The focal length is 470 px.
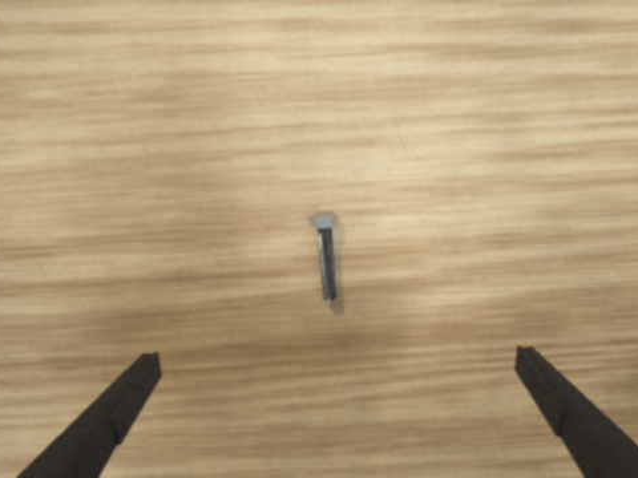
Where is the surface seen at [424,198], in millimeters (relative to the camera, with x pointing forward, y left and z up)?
(240, -54, 21)

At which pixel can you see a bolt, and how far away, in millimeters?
(326, 251), 241 millimeters

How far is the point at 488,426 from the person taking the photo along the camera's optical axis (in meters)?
0.283

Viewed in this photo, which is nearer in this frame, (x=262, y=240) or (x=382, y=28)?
(x=382, y=28)

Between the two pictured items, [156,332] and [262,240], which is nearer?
[262,240]

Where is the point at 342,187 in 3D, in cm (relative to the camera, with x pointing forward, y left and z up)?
(24.0, -1.2, 2.6)

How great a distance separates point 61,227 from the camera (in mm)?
253

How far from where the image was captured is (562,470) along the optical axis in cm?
29.2

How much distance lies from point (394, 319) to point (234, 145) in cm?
12.6

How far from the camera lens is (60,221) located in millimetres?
252

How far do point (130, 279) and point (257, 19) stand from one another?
0.488 ft

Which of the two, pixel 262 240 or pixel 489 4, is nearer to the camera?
pixel 489 4

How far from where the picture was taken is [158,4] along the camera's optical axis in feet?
0.711

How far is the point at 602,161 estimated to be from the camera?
230 millimetres

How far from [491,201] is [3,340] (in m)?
0.279

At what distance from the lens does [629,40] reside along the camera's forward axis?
8.33 inches

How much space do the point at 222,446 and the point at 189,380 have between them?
51 mm

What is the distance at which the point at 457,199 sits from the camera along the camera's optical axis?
239 millimetres
